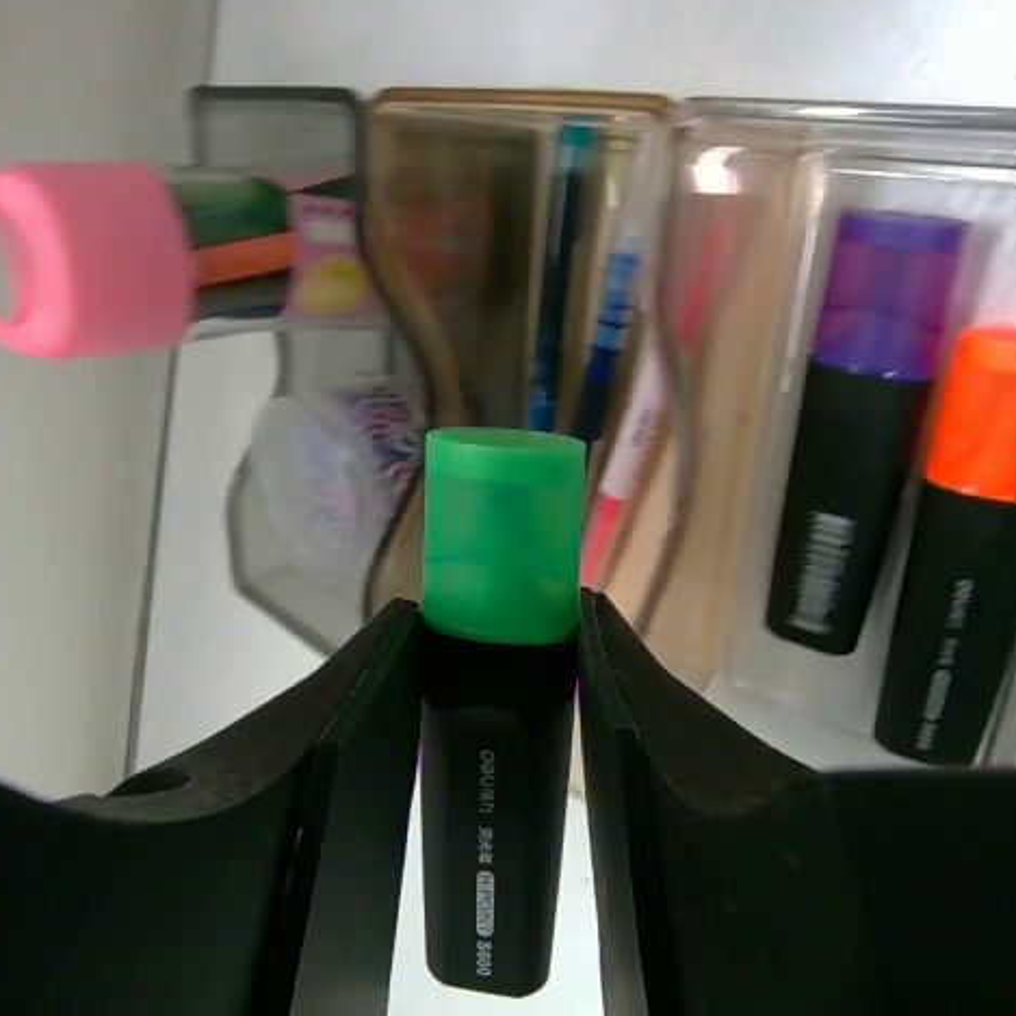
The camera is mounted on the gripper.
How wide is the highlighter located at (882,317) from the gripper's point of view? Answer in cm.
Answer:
2.6 centimeters
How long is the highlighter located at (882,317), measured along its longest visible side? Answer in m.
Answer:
0.105 meters
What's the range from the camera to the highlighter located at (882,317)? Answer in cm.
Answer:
17.9 centimeters
